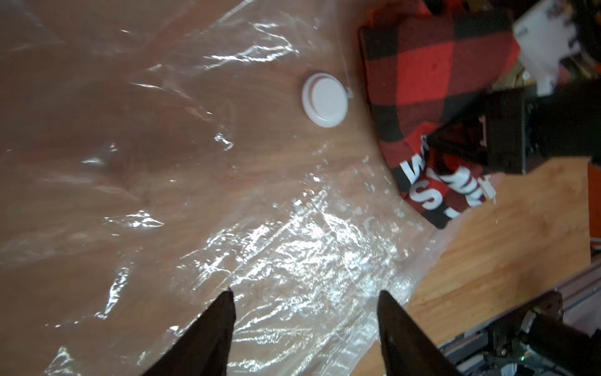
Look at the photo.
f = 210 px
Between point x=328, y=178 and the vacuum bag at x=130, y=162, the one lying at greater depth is point x=328, y=178.
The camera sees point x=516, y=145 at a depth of 170 millimetres.
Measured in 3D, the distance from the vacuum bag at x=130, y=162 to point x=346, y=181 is 216 millimetres.
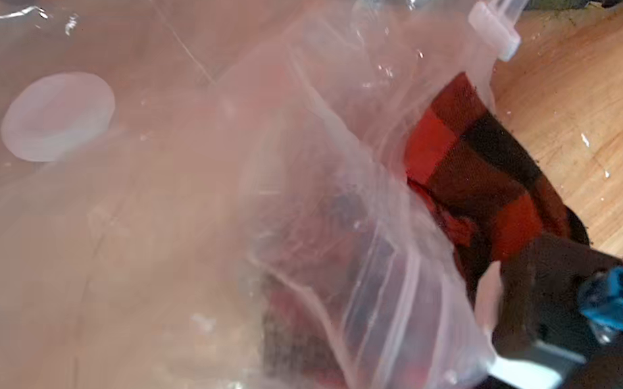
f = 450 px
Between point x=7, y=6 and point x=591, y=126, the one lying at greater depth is point x=591, y=126.
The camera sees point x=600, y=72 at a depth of 377 millimetres.
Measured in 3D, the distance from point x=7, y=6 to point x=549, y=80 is 405 millimetres.
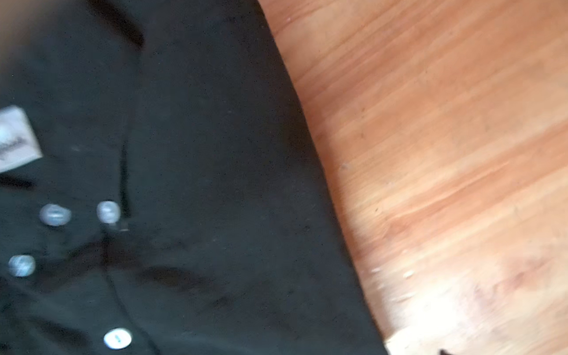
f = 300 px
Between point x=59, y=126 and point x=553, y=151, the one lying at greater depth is point x=59, y=126.
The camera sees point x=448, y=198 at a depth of 154 millimetres.
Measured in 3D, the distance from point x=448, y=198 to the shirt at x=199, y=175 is 139 millimetres.
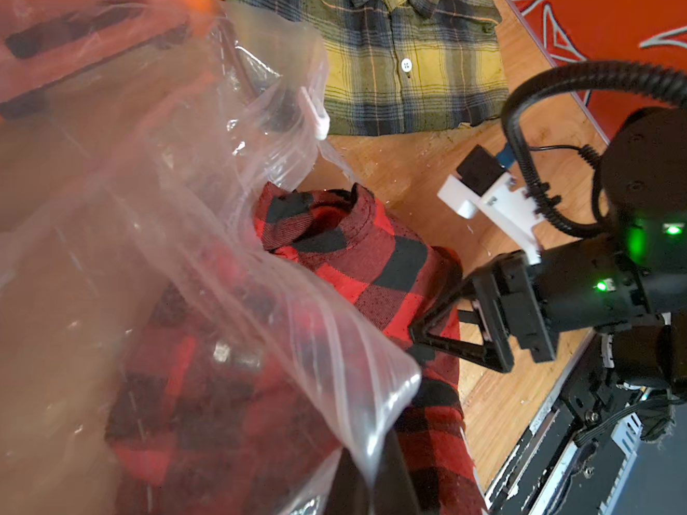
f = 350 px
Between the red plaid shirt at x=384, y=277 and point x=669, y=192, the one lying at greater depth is the red plaid shirt at x=384, y=277.
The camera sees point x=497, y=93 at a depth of 404 millimetres.
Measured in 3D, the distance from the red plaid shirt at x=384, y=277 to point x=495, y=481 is 231 millimetres.
